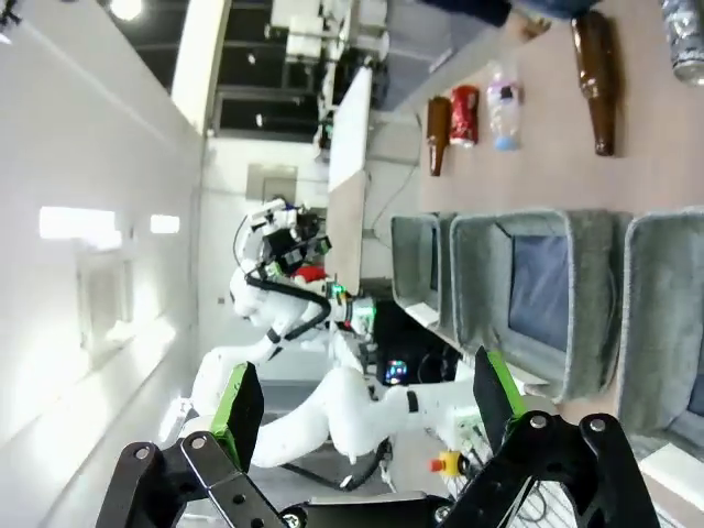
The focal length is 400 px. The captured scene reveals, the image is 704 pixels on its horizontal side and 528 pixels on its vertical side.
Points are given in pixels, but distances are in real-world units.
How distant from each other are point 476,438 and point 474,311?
429 millimetres

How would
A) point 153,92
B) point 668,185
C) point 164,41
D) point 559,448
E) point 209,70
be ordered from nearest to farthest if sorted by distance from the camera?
1. point 559,448
2. point 668,185
3. point 153,92
4. point 164,41
5. point 209,70

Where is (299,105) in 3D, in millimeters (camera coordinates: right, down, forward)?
(-727, -2327, 5254)

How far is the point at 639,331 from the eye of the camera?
0.30 m

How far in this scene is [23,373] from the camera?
162.3 cm

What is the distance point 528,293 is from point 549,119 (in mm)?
273

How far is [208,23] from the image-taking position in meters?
4.15

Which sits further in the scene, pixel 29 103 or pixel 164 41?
pixel 164 41

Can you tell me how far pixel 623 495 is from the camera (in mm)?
66

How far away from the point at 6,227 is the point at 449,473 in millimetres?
2276

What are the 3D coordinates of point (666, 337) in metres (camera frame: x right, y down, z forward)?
(0.302, 0.063, 0.298)

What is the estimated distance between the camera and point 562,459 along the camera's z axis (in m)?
0.09

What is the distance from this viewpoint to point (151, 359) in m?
3.63

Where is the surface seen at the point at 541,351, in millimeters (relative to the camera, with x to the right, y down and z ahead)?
(279, 117, 539)

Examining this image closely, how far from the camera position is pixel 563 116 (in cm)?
49.9

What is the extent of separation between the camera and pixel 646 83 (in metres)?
0.34

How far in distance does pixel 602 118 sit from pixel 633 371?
29.0 centimetres

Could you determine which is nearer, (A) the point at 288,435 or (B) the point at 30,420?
(A) the point at 288,435

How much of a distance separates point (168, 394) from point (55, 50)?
11.945 ft

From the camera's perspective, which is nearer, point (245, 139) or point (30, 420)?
point (30, 420)

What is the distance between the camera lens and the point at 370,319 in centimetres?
205.7

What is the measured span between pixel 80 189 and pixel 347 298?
2001mm

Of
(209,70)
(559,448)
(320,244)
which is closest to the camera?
(559,448)
